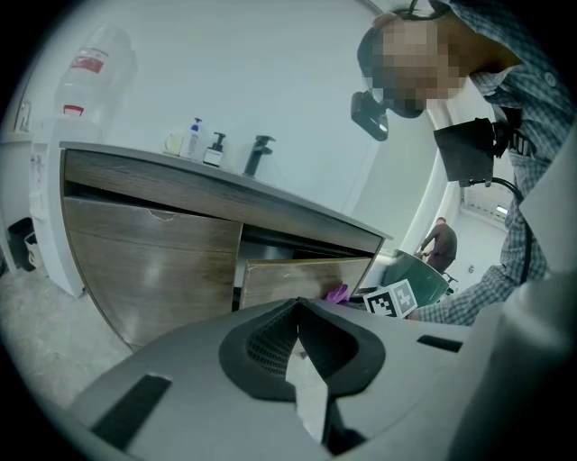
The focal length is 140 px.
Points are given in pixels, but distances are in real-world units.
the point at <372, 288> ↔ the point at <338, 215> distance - 176.1cm
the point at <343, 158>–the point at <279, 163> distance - 40.0cm
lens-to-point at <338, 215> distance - 26.9cm
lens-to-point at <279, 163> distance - 63.3cm
